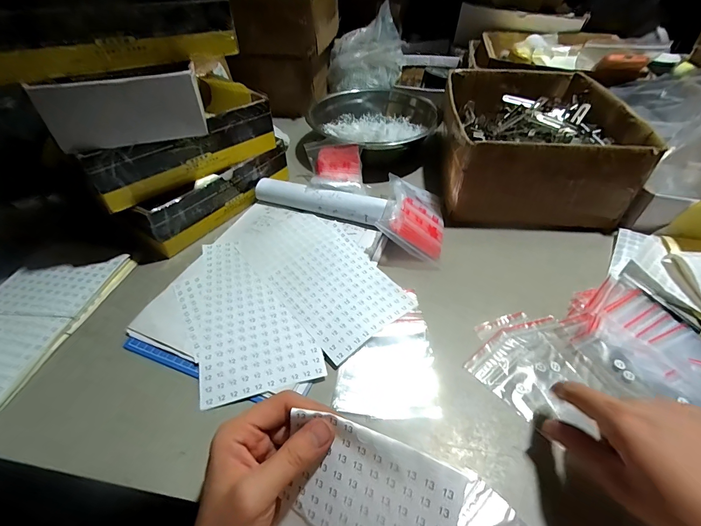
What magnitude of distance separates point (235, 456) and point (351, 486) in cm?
8.2

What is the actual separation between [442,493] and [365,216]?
1.148 feet

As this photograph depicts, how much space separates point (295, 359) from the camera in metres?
0.359

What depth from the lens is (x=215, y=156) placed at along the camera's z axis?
0.479 metres

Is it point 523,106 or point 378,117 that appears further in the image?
point 378,117

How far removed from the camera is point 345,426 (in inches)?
9.57

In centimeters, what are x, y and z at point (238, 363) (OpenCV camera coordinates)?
(-11.5, 10.3, 35.6)

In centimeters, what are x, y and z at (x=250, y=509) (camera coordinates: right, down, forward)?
(-6.1, 15.0, 21.1)

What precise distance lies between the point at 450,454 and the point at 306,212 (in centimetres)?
37.1

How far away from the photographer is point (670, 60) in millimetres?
694

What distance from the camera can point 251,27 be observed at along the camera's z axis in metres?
0.675

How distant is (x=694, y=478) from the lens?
191 mm

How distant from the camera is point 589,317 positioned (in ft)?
1.267

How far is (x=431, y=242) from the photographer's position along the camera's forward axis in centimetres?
46.5

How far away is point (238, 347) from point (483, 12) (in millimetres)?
891

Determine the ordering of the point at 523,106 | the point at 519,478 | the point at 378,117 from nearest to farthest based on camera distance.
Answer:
the point at 519,478
the point at 523,106
the point at 378,117

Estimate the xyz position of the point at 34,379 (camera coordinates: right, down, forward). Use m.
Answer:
(-0.317, 0.117, 0.348)

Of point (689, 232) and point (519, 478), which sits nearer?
point (519, 478)

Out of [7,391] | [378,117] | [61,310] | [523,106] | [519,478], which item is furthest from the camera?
[378,117]

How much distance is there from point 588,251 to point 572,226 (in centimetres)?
4.5

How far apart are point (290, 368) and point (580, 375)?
294 mm

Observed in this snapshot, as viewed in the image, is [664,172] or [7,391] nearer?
[7,391]

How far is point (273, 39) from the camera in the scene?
0.696 m
